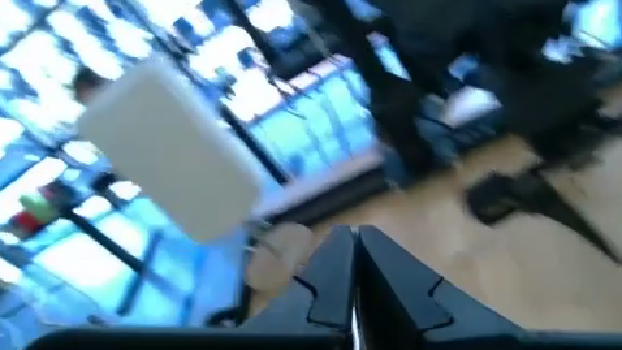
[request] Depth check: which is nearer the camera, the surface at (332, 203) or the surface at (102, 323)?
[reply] surface at (332, 203)
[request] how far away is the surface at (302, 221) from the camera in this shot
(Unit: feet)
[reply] 2.6
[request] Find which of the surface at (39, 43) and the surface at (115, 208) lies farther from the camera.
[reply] surface at (115, 208)
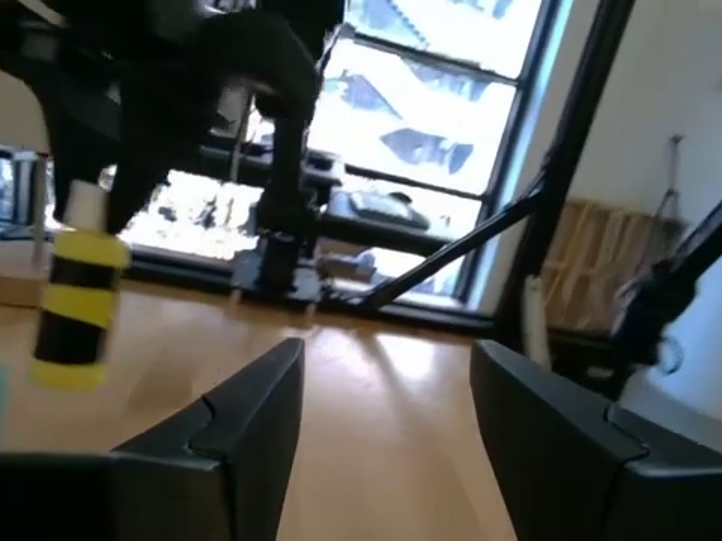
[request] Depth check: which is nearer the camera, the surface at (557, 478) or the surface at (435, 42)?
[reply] surface at (557, 478)
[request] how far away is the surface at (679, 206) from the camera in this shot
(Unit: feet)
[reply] 10.9
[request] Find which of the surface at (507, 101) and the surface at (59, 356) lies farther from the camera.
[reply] surface at (507, 101)
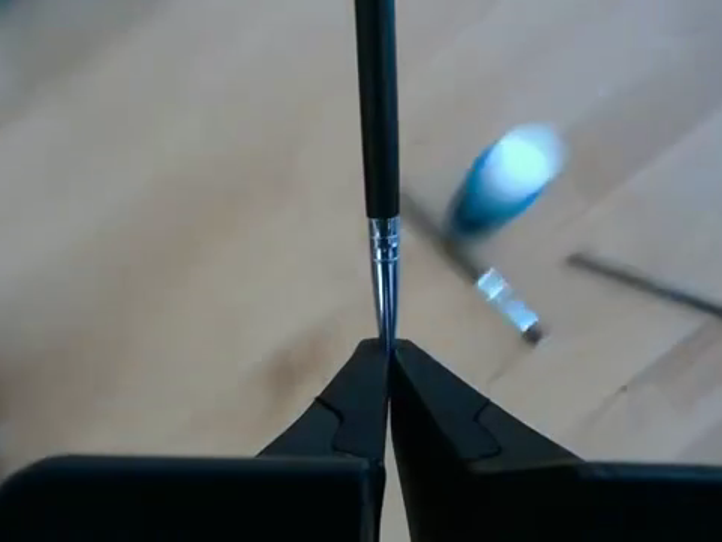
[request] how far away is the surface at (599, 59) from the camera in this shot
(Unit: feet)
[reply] 1.0
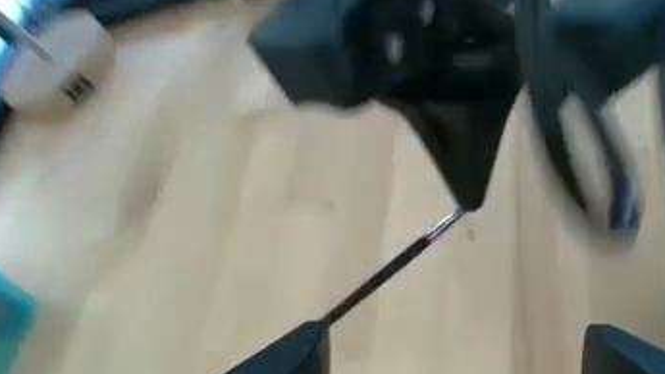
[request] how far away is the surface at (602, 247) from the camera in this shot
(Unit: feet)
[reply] 1.2
